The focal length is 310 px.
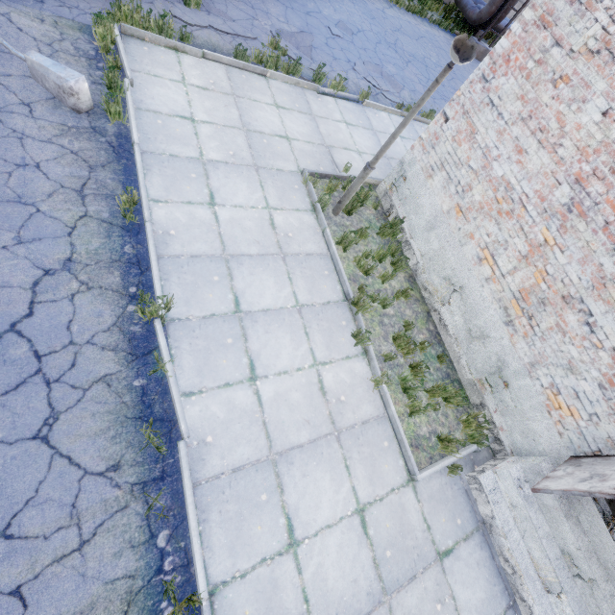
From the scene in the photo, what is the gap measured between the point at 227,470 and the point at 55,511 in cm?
162

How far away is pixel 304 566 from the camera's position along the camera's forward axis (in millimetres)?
3586

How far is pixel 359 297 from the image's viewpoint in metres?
5.15

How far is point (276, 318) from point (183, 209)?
2.28 m

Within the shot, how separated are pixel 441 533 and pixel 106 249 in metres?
6.20

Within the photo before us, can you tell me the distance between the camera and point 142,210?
453 centimetres

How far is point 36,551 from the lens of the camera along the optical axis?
2762mm

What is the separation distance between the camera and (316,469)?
4.10 meters

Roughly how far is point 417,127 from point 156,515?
1158 centimetres

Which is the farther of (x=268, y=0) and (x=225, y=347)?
(x=268, y=0)

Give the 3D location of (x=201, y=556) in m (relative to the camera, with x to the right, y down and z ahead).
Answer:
(-1.08, 2.53, 3.12)

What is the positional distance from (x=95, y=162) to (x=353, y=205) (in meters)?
4.61

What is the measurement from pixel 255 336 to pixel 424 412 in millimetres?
3027

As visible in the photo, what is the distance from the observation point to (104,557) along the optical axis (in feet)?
9.60

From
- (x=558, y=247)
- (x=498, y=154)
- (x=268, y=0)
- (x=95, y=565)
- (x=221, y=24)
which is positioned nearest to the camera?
(x=95, y=565)

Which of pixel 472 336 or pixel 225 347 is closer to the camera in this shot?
pixel 225 347

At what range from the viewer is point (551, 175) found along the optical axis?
4410 millimetres

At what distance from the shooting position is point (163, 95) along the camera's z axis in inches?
226

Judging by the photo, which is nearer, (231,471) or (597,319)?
(231,471)

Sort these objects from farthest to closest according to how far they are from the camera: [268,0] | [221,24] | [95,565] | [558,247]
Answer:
[268,0] → [221,24] → [558,247] → [95,565]

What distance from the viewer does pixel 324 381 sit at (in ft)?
15.4

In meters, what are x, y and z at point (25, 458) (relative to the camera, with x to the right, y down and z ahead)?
(-2.73, 1.46, 2.97)

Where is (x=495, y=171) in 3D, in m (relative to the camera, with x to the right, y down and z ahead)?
(3.08, -2.23, 5.05)
